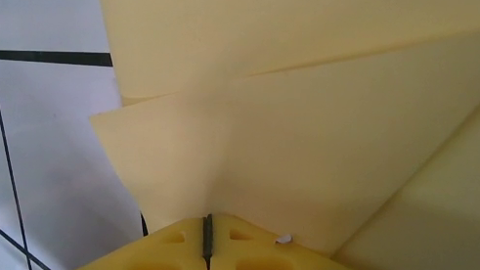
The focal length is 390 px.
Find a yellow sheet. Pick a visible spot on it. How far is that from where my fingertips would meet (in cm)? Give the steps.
Where the fingertips would meet: pixel (208, 239), depth ≈ 9.3 cm
Yellow sheet: pixel (299, 152), depth ≈ 7.5 cm
Ahead = object depth - fingertip depth = 7.5 - 9.3 = -1.8 cm
Right of the fingertips ≈ 1.7 cm
Down from the fingertips ≈ -2.4 cm
Total distance = sqrt(ahead^2 + right^2 + down^2) = sqrt((-1.8)^2 + 1.7^2 + (-2.4)^2) = 3.4 cm
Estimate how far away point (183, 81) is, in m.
0.091
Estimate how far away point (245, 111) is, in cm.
8.1
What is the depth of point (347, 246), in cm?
7.2
